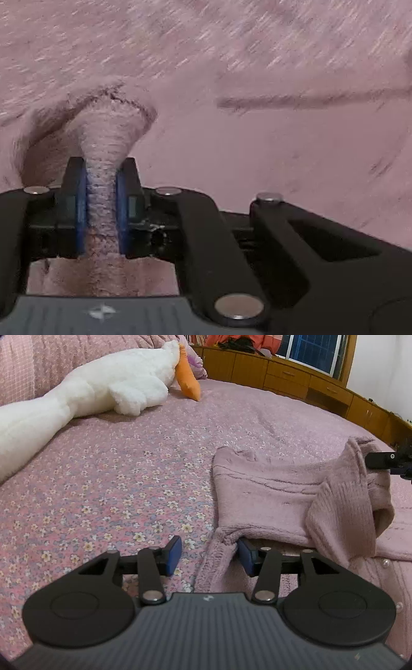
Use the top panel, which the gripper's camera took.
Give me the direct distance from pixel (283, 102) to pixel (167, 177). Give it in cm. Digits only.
8.8
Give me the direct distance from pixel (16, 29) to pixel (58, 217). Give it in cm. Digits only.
42.1
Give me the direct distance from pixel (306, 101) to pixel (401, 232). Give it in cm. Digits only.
11.1
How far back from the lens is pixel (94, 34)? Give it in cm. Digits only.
39.8
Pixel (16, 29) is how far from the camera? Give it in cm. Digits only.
44.6
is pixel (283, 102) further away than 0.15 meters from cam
Yes
